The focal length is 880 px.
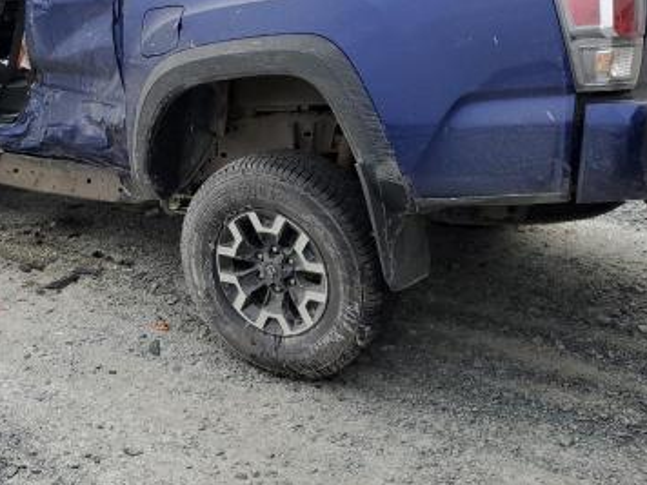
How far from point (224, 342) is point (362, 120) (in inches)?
42.8

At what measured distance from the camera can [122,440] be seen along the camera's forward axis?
2887mm

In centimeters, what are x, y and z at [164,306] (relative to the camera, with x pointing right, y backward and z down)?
(-71, -389, 28)

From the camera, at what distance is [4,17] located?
505cm

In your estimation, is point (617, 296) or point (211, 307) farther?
point (617, 296)

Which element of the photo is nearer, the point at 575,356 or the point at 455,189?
the point at 455,189

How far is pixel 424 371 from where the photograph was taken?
3.41 metres

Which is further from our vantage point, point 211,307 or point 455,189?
point 211,307

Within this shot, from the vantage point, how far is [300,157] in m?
3.25

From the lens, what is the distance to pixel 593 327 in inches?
148

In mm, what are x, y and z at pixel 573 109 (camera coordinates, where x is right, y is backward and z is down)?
(720, -2613, -388)

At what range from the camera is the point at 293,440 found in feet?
9.65

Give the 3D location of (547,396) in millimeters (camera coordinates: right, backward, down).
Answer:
(780, -3244, 537)

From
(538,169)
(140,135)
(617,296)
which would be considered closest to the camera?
(538,169)

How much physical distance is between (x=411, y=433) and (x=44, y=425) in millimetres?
1229

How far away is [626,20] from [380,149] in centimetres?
81

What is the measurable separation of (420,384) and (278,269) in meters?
0.66

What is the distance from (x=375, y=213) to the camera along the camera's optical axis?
9.71 ft

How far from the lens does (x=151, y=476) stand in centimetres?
272

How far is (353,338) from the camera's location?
10.2ft

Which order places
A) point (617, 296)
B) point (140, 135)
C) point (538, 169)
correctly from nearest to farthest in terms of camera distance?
point (538, 169) → point (140, 135) → point (617, 296)

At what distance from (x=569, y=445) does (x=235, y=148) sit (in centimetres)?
169

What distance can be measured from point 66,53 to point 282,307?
1456mm
